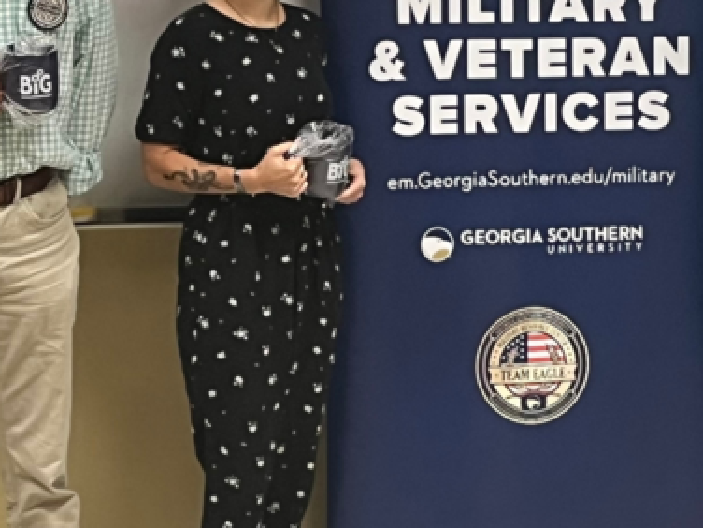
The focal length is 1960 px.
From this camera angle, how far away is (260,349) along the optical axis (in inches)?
148

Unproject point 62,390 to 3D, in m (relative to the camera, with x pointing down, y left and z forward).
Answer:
(0.23, 0.53, 3.70)

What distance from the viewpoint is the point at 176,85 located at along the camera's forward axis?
3.73 m

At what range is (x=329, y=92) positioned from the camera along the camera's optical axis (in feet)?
12.6

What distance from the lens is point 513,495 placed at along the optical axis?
4.00m

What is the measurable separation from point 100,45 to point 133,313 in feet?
2.12

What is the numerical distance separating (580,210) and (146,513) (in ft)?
3.62

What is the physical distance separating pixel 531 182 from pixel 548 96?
176 millimetres

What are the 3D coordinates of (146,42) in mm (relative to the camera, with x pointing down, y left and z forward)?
(-451, 414, 4034)

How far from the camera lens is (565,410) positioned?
3990 millimetres

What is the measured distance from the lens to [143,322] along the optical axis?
409 cm

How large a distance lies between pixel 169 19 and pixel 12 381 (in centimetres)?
83

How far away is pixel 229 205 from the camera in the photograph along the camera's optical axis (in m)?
3.75

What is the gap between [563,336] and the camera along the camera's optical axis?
397 centimetres

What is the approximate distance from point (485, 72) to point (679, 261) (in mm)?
561

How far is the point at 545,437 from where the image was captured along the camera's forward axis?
400 cm

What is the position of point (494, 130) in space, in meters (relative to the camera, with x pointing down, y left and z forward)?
(-0.27, -0.28, 3.91)

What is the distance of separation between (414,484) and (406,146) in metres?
0.68
